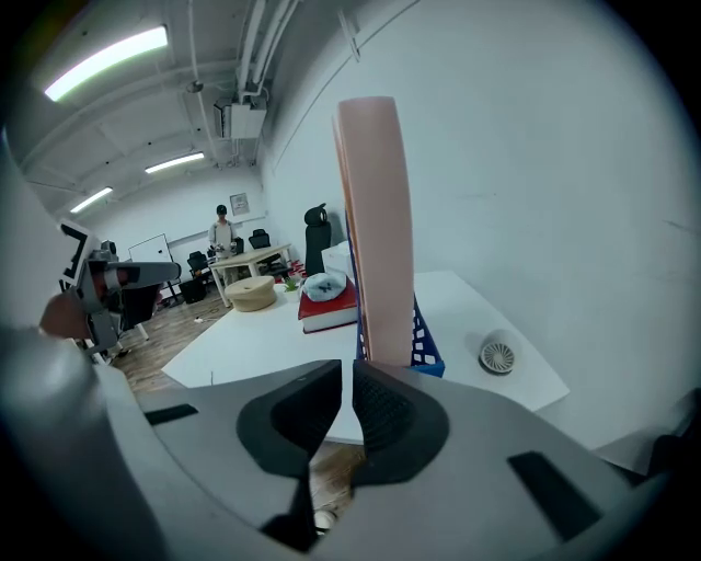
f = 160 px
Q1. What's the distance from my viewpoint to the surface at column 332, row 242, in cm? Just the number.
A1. 158

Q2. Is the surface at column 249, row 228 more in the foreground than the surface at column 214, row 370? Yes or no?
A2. no

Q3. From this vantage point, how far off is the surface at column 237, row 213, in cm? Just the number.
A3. 394

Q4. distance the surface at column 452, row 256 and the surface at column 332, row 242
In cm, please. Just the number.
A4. 114

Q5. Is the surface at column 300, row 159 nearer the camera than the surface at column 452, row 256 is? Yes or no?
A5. no

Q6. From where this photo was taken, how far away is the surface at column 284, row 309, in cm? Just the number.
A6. 55

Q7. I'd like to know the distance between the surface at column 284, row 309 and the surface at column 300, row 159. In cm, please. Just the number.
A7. 182

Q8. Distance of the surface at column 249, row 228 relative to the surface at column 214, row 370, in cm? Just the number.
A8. 500

